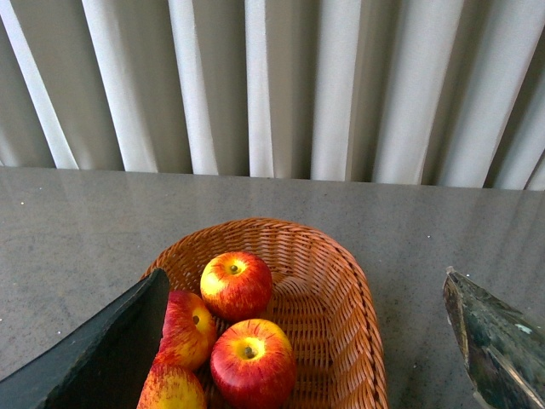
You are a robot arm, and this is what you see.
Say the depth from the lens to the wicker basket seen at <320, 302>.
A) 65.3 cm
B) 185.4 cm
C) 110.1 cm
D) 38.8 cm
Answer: D) 38.8 cm
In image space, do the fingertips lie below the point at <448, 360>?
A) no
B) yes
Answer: A) no
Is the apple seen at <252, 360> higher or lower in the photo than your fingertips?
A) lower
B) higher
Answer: A) lower
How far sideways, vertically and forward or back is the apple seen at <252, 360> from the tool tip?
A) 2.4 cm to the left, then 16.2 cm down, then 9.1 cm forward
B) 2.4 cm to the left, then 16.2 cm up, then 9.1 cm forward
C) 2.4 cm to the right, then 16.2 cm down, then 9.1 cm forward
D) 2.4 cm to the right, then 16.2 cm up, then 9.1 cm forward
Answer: A) 2.4 cm to the left, then 16.2 cm down, then 9.1 cm forward
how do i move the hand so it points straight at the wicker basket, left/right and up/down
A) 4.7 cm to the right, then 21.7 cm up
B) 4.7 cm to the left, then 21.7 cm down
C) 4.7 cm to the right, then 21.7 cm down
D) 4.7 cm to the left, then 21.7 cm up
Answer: C) 4.7 cm to the right, then 21.7 cm down
